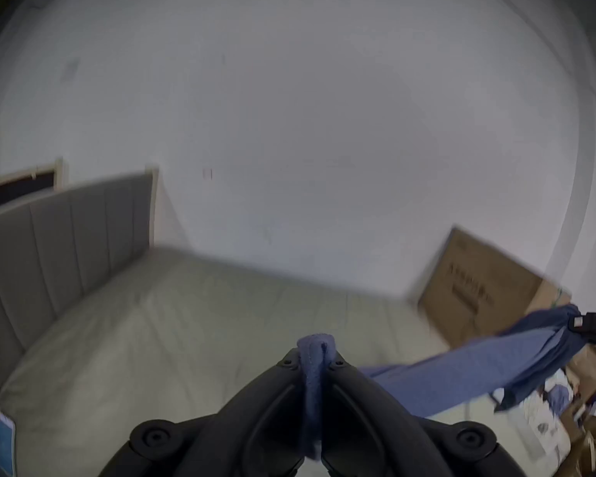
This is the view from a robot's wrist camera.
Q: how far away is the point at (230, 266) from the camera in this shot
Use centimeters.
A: Its depth is about 96.0 cm.
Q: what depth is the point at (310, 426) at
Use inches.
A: I'd estimate 3.0 in.
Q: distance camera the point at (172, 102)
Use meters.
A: Somewhere near 0.795 m.
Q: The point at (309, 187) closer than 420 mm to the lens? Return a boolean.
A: false
